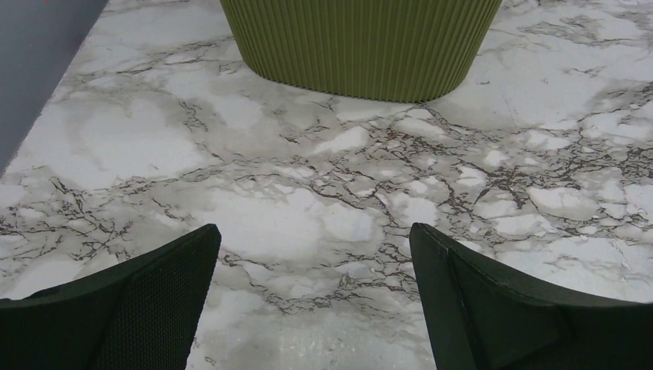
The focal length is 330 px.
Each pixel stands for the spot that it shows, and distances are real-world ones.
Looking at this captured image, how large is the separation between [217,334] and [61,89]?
253 mm

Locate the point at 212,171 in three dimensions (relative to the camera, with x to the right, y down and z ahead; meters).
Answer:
(-0.081, -0.012, 0.231)

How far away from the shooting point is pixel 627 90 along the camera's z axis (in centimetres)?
25.1

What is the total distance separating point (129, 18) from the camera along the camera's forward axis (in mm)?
327

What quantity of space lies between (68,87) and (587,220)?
1.316 ft

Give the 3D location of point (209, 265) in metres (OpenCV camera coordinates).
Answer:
(-0.050, 0.032, 0.140)

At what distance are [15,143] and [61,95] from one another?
5.1cm

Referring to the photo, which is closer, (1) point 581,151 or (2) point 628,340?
(2) point 628,340

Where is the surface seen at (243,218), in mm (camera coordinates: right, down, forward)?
(-55, 19, 212)

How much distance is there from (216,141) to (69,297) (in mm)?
185

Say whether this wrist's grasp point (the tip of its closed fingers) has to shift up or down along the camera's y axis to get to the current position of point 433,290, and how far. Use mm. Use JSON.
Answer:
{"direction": "down", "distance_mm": 18}

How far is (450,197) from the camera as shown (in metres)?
0.213

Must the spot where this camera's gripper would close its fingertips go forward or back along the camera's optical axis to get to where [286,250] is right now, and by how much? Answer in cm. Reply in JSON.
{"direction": "forward", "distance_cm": 5.1}

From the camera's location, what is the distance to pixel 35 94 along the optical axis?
29.4cm

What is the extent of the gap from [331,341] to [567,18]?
0.338 metres

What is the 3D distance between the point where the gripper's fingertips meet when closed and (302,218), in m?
0.062

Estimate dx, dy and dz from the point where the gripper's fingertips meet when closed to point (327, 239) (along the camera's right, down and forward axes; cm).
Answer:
(0.6, 1.2, 5.4)

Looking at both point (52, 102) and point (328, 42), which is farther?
point (52, 102)

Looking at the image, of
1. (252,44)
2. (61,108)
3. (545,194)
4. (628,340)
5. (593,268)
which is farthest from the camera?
(61,108)

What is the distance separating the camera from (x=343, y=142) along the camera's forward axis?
9.40 inches

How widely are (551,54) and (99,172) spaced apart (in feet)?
1.196

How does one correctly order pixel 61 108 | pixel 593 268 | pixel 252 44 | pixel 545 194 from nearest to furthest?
1. pixel 593 268
2. pixel 545 194
3. pixel 252 44
4. pixel 61 108

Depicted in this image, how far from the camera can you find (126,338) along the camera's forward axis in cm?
8.1

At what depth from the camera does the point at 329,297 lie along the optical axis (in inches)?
7.30

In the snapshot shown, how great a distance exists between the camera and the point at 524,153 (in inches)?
8.95

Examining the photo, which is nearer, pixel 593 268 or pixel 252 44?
pixel 593 268

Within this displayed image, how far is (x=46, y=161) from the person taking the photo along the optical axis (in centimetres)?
24.2
